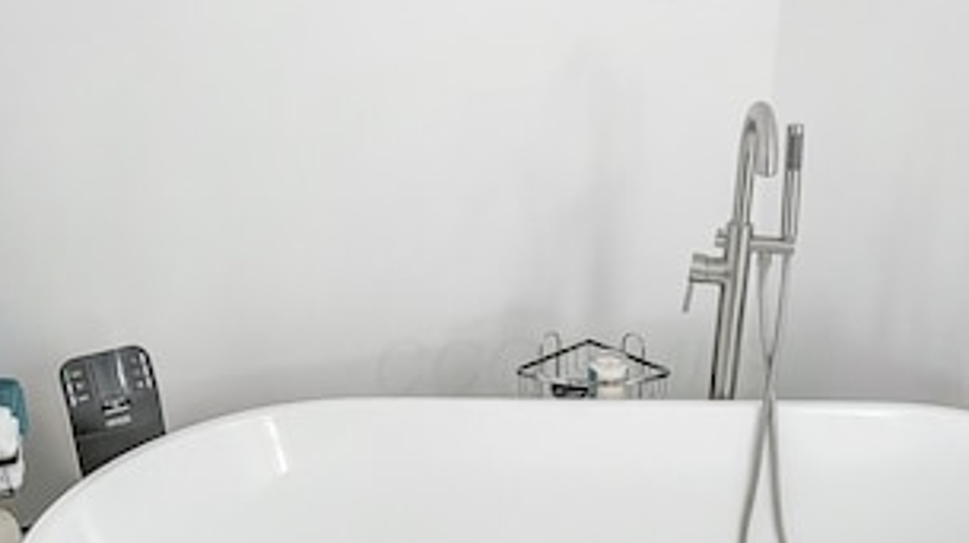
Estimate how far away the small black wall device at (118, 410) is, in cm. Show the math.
Edge pixels: (84, 354), (110, 462)
Physical span ≈ 18.3 cm
Span in the image = √((110 − 84)² + (462 − 354)²) = 111 px
Focal length ≈ 890 px
Distance = focal length × physical span ÷ span in the image = 890 × 18.3 ÷ 111 = 146.7 cm
